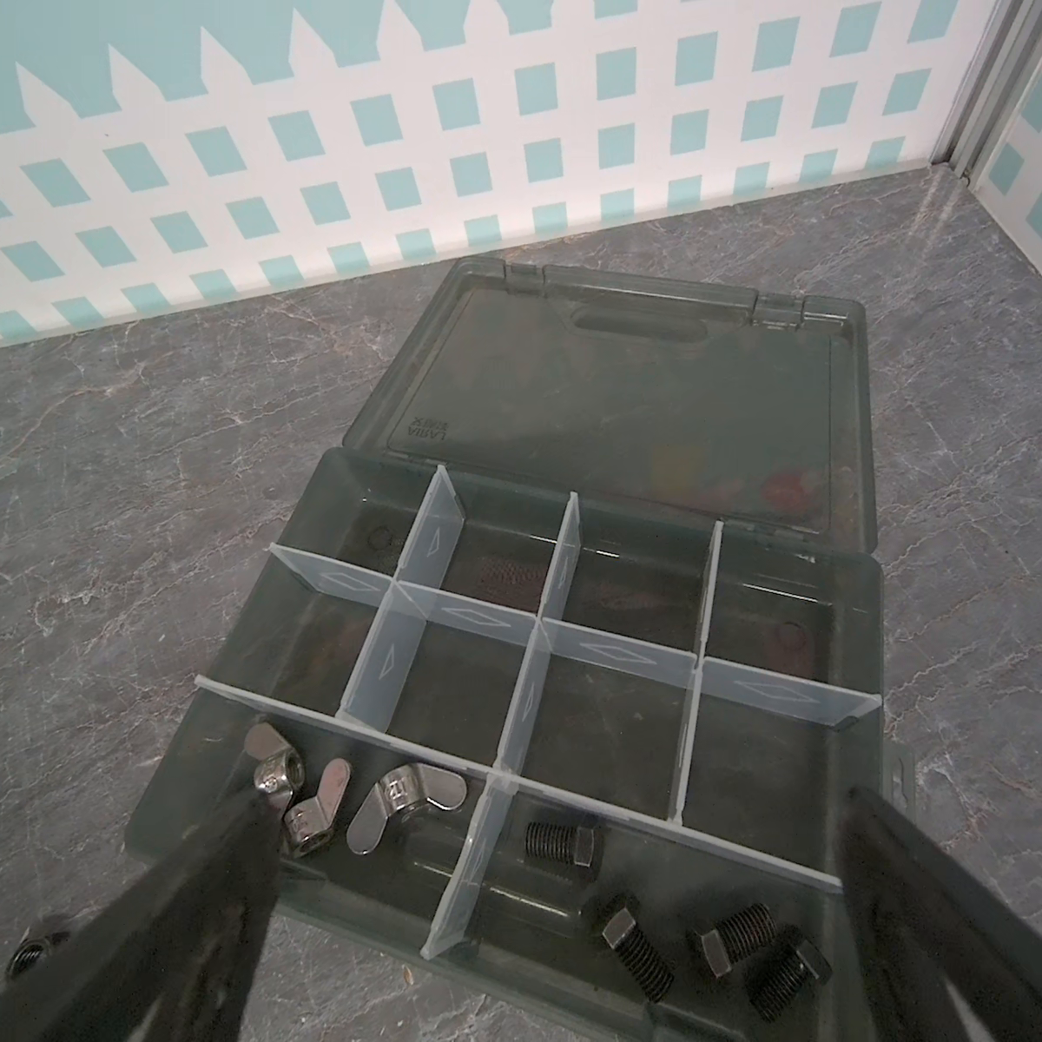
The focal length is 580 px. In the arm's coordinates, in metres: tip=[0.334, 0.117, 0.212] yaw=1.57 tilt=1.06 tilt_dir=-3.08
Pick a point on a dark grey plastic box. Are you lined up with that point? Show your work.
Dark grey plastic box: pixel (868, 623)
Where the gripper would land, going straight down: (607, 892)
Offset right in the picture ≈ 0.126 m
Offset up in the picture ≈ 0.098 m
Picture right, in the arm's axes = (cos(yaw), sin(yaw)) = (cos(1.57), sin(1.57)) = (0.001, 1.000)
Picture up, in the arm's axes = (-sin(yaw), cos(yaw)) = (-1.000, 0.001)
Move = offset right × picture right + offset up × picture up = 0.126 × (0.001, 1.000) + 0.098 × (-1.000, 0.001) = (-0.098, 0.126) m
Target = tip + move = (0.334, 0.117) + (-0.098, 0.126) = (0.236, 0.243) m
Length of the move = √((-0.098)² + 0.126²) = 0.160 m
Lined up (within 0.02 m)? 0.160 ≥ 0.02, so no
